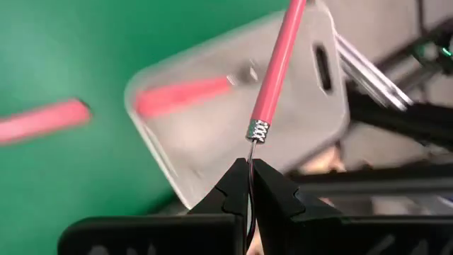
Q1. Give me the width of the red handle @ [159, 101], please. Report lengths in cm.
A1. about 2.5 cm

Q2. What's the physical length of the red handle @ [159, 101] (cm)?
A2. about 11.0 cm

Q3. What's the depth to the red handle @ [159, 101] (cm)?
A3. about 23.8 cm

